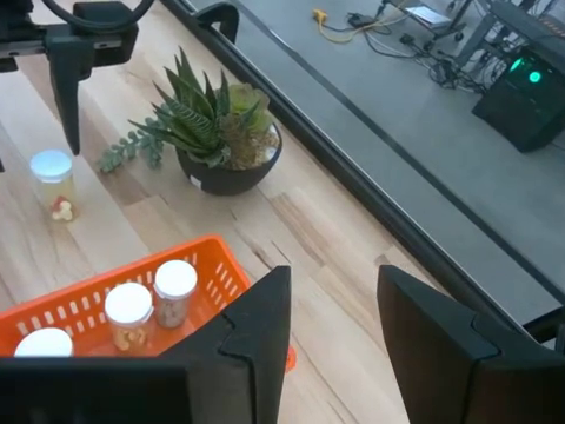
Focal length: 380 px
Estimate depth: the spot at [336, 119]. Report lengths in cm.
207.6
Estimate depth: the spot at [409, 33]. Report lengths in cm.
291.5
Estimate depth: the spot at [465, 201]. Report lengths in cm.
193.3
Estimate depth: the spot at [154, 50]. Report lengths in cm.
50.4
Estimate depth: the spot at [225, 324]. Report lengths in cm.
7.0
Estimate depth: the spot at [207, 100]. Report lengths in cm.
30.7
